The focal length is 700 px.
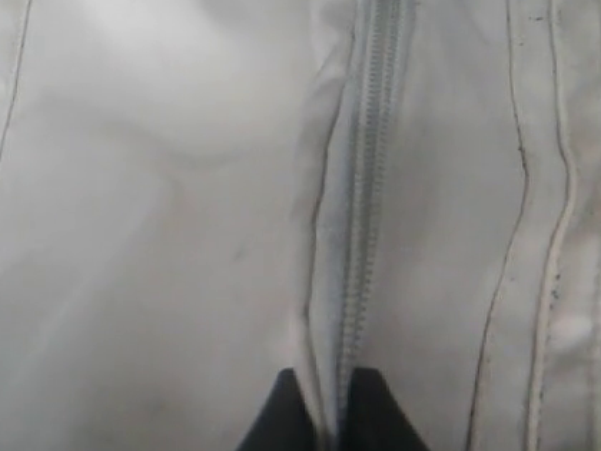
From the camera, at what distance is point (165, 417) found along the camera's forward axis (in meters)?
0.200

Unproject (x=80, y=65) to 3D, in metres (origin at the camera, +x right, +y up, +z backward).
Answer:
(-0.083, 0.061, -0.271)

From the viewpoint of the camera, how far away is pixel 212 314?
21.0 centimetres

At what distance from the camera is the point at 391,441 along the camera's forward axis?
90 millimetres

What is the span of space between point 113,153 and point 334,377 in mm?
164

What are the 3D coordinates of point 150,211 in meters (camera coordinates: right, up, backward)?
(-0.049, 0.005, -0.231)

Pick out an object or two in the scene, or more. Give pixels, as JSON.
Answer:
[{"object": "top zip", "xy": [367, 165]}]

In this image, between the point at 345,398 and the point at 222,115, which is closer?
the point at 345,398

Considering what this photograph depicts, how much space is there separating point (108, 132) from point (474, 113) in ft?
0.437

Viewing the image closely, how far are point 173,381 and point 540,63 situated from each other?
13.6 centimetres

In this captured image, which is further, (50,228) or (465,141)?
(50,228)

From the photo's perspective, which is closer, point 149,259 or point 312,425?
point 312,425

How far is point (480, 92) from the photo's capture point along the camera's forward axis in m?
0.192

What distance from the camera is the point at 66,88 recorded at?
0.885 feet

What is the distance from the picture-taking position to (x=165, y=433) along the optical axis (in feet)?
0.650

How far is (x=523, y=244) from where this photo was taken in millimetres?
170

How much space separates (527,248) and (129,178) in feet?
0.449

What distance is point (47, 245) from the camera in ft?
0.804
